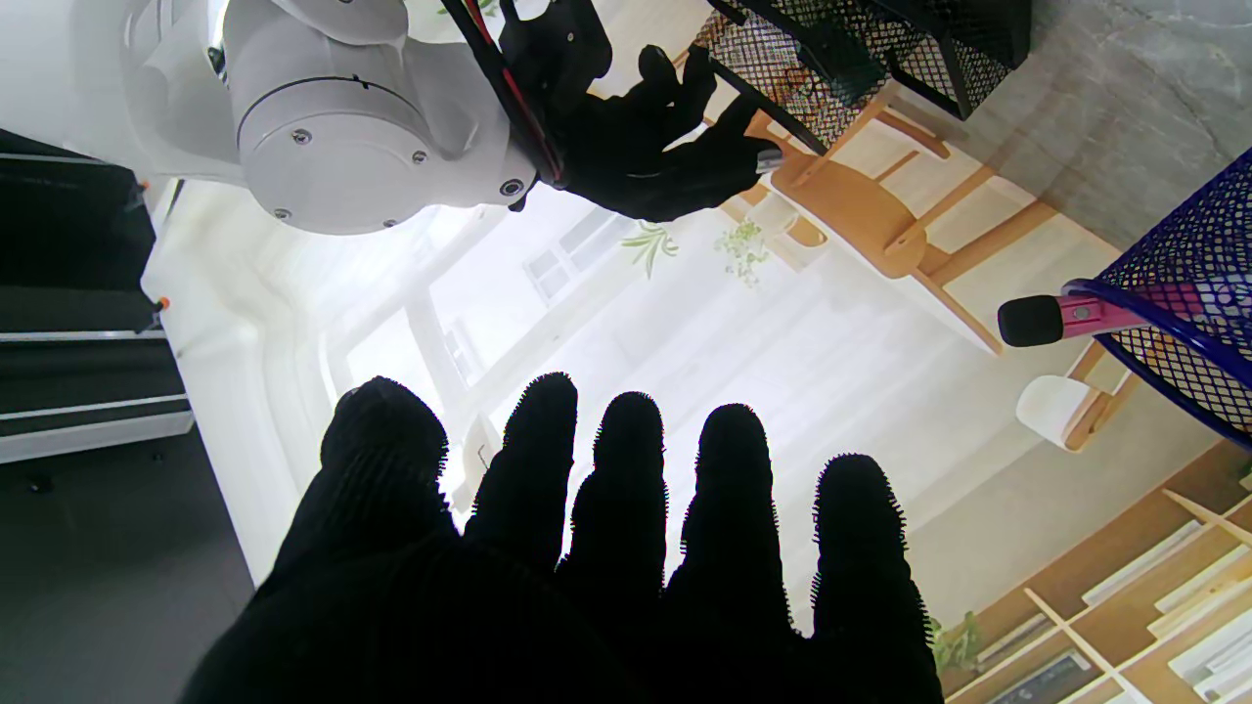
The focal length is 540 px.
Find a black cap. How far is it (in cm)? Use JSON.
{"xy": [1032, 324], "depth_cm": 17.8}
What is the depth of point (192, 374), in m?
1.036
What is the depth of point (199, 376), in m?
1.022
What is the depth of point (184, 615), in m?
2.328
